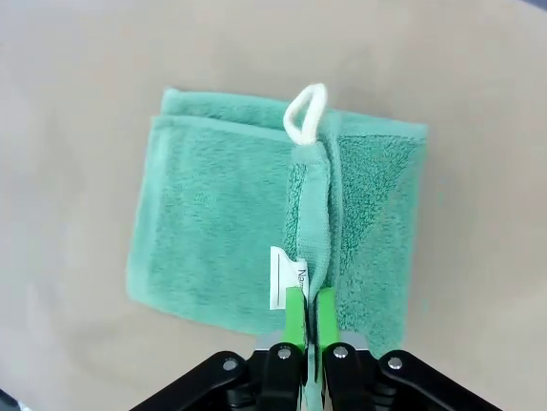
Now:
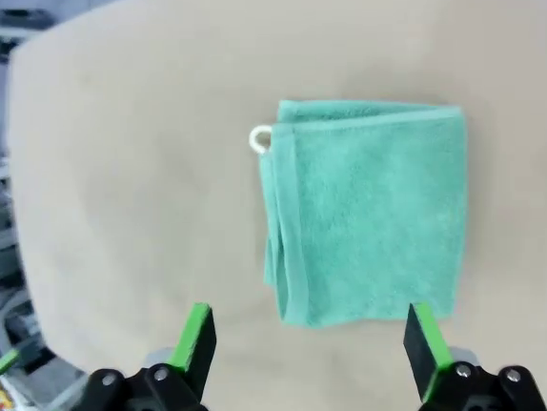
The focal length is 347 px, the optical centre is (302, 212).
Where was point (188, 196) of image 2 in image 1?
[66, 189]
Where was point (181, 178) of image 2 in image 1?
[62, 168]
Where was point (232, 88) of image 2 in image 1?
[122, 72]
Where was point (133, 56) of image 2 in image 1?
[40, 31]
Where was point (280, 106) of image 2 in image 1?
[165, 95]
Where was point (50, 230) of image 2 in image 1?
out of view
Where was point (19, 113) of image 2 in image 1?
out of view
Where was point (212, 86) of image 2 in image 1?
[105, 69]
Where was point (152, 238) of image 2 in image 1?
[32, 231]
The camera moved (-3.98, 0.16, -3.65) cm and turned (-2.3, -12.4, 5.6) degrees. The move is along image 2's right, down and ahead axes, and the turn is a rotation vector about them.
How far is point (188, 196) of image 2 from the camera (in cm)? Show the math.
Same point in image 1: (66, 189)
Lens distortion: too large to triangulate
Depth by eye ≈ 35.2 cm
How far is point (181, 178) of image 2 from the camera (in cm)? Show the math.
Same point in image 1: (62, 168)
Lens distortion: too large to triangulate
Depth by eye ≈ 34.9 cm
